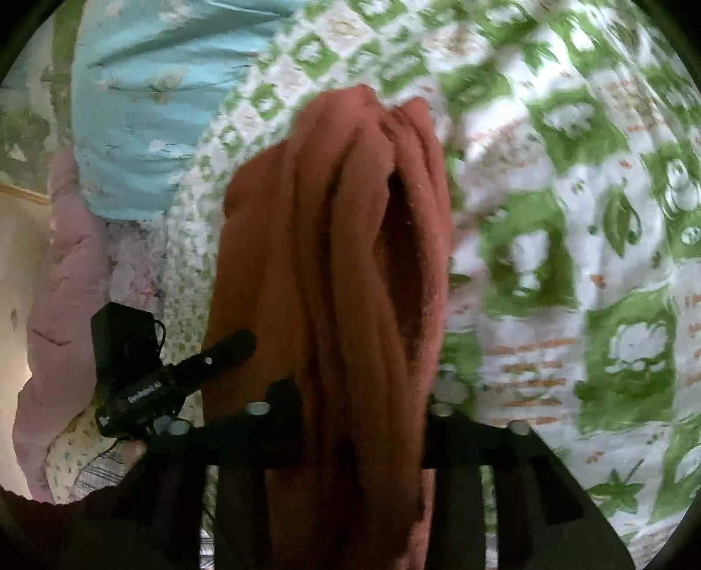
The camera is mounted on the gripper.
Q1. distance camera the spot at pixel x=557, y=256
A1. 7.2 centimeters

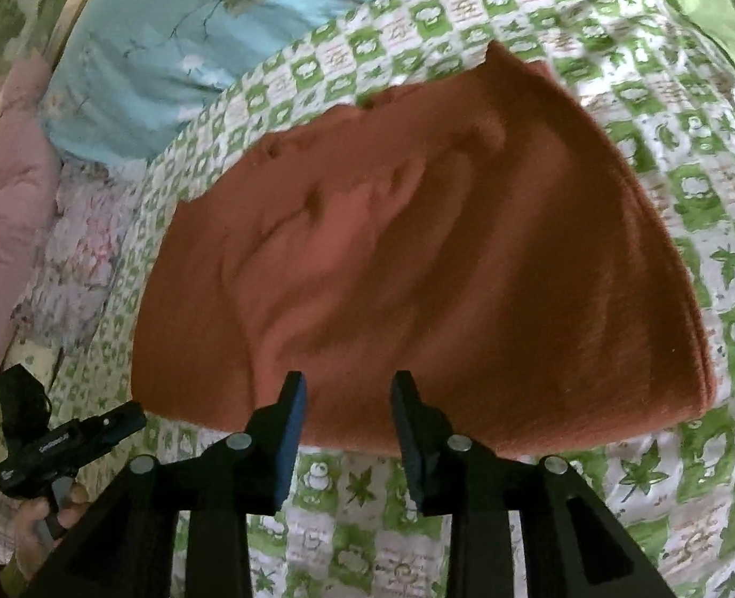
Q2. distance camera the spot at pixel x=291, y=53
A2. 31.2 centimeters

